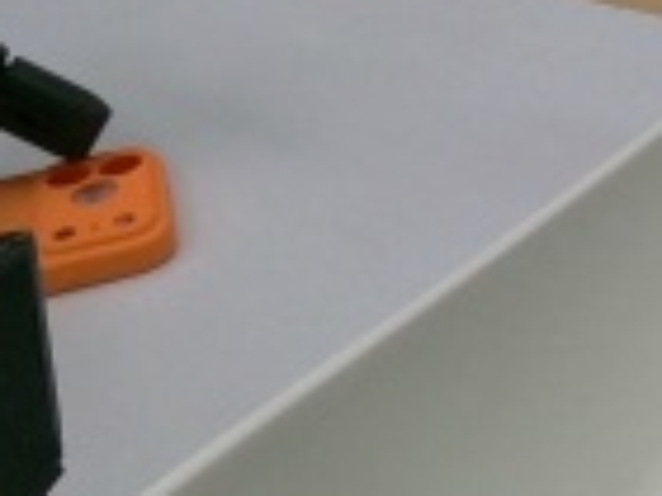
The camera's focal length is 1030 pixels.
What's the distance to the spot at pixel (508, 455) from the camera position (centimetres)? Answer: About 19 cm.
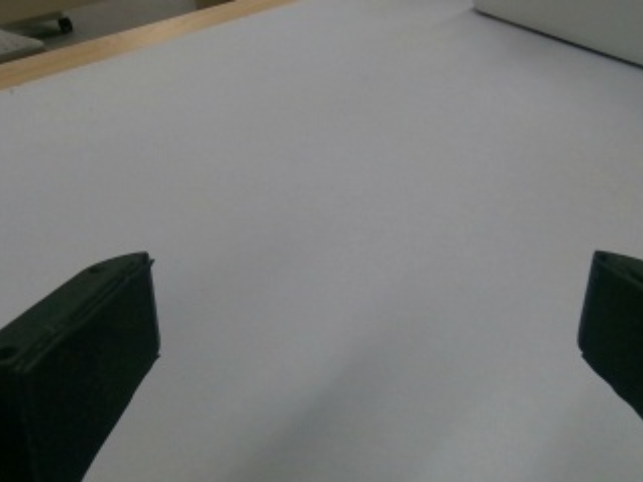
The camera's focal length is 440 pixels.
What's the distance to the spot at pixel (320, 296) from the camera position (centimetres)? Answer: About 19 cm.
